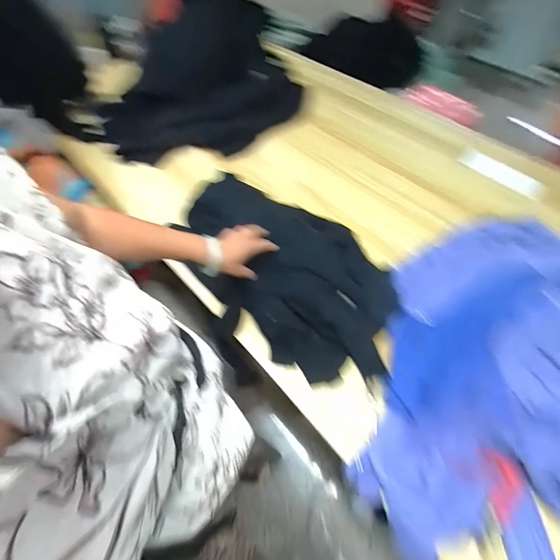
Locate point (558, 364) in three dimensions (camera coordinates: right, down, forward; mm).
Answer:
(420, 127, 459)

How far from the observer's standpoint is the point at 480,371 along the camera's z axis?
51.4cm

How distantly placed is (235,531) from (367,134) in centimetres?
143.3

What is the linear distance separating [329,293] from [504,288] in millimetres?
317

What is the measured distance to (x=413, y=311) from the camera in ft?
1.990

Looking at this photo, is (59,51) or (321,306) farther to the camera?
(59,51)

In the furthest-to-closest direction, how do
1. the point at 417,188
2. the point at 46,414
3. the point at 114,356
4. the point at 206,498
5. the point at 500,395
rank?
1. the point at 417,188
2. the point at 500,395
3. the point at 206,498
4. the point at 114,356
5. the point at 46,414

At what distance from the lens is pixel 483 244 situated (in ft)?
2.184

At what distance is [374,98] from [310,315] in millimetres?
909

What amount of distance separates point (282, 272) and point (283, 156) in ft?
1.629

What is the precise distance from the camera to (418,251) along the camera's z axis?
74.8 cm

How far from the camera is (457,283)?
61.1cm

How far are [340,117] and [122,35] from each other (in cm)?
100.9

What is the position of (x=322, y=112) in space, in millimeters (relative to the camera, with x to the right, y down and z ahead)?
(148, -589, 1038)

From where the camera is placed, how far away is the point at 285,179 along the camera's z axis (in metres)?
0.906

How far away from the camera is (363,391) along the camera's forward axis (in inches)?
22.80

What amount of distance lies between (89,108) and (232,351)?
1.125 meters

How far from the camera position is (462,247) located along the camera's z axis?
682mm

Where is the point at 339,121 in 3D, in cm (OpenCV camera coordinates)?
(20.3, -54.0, 100.8)

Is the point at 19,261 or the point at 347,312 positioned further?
the point at 347,312

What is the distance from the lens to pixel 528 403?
0.457 metres

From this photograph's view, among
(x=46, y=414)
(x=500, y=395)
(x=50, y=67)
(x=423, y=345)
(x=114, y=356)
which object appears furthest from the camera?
(x=50, y=67)

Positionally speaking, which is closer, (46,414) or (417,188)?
(46,414)
